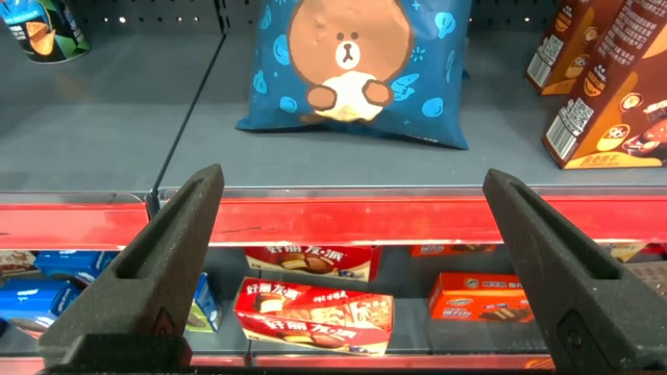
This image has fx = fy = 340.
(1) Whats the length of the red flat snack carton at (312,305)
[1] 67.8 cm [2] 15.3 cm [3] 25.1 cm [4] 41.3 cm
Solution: 3
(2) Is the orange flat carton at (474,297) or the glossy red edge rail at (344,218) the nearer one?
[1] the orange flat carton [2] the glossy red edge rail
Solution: 2
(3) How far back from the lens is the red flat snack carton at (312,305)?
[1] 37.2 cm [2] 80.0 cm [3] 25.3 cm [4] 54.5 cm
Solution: 4
